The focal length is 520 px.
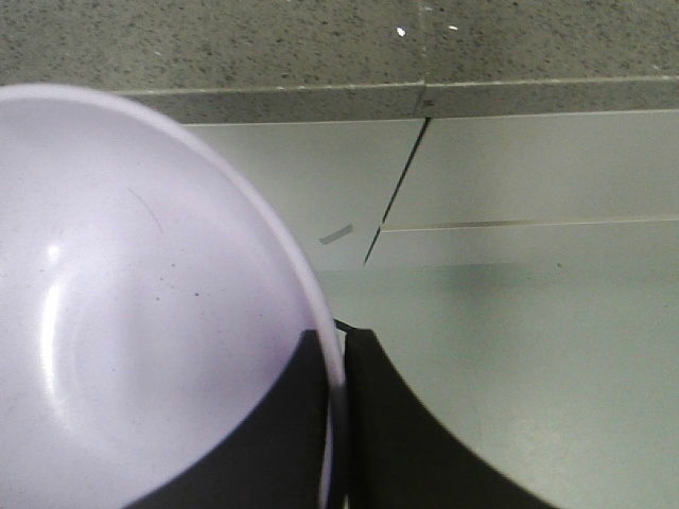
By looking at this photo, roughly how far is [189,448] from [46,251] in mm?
73

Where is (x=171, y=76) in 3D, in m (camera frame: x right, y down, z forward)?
(-0.099, -0.096, 0.315)

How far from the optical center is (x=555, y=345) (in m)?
1.062

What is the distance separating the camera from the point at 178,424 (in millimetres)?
161

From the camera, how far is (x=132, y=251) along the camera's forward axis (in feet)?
0.519

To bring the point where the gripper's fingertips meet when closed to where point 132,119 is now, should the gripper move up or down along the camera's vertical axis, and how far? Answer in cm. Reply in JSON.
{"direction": "up", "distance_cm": 5.9}

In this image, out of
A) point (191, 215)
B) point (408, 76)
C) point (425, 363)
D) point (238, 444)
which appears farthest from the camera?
point (425, 363)

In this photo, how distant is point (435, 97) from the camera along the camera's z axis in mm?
327

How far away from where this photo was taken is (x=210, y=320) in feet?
0.518

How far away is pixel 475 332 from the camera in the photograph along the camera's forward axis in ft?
3.478

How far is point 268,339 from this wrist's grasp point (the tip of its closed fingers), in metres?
0.038

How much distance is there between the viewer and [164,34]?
319mm

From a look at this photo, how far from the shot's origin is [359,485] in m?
0.083

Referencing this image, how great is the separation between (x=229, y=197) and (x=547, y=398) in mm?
1038

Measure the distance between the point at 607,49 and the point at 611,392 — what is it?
35.39 inches

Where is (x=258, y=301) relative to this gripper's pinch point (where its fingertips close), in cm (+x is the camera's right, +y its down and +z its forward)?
(-2.3, -1.2, 3.1)

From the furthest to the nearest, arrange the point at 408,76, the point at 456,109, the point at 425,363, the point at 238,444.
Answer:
the point at 425,363 → the point at 456,109 → the point at 408,76 → the point at 238,444

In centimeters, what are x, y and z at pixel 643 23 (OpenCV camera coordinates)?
(19.2, -13.5, 33.4)

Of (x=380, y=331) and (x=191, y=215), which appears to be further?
(x=380, y=331)

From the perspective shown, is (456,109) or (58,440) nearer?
(58,440)

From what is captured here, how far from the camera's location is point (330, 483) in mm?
103

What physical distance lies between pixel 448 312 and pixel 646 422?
0.419 metres

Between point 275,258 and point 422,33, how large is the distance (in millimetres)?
232

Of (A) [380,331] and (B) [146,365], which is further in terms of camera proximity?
(A) [380,331]

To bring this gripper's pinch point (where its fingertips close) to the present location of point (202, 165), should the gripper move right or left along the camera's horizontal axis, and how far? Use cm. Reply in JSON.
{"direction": "left", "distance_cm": 3.5}

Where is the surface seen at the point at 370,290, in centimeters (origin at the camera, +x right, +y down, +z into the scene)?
(6.7, 10.9, 109.6)

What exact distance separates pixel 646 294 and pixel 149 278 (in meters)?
1.179
